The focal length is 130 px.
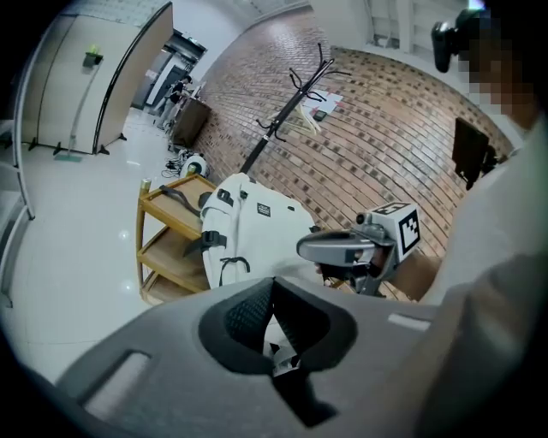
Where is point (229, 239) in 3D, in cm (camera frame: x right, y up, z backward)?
(-9.5, -5.1, -26.7)

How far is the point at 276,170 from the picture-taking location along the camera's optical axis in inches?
42.14

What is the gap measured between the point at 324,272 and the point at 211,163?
1945mm

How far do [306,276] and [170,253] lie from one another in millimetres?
463

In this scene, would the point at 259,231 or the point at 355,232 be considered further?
the point at 259,231

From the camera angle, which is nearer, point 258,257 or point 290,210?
point 258,257

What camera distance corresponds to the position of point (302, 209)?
54.0 centimetres

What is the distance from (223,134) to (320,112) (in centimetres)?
134.1

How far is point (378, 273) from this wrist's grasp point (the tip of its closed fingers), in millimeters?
149

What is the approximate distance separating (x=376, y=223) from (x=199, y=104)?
110.00 inches

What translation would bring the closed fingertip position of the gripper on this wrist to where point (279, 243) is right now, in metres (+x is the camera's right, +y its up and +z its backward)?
(0.005, -0.012, -0.198)

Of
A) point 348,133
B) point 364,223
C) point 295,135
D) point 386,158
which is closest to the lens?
point 364,223

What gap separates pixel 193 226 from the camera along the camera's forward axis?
0.280 m

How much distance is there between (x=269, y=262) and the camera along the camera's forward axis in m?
0.264

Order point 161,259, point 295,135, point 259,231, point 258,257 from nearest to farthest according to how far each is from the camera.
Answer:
point 258,257, point 259,231, point 161,259, point 295,135

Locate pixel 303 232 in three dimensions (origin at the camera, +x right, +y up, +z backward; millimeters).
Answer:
(94, -51, -405)

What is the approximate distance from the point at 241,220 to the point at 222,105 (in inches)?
100.68

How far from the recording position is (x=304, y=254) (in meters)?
0.171

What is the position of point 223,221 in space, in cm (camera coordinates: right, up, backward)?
(-11.4, -1.3, -28.4)

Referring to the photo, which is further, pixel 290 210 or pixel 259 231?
pixel 290 210

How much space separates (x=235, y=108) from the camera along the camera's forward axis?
1499 millimetres

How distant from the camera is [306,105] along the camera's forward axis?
920 millimetres

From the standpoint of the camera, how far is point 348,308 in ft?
0.159

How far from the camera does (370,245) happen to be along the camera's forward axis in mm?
147

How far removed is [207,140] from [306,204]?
2.006 m

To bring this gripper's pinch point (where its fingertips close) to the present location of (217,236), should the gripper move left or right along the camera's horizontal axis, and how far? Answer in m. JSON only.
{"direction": "left", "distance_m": 0.122}

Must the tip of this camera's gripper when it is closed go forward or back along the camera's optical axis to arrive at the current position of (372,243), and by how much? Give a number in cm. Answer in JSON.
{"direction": "forward", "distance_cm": 4.0}
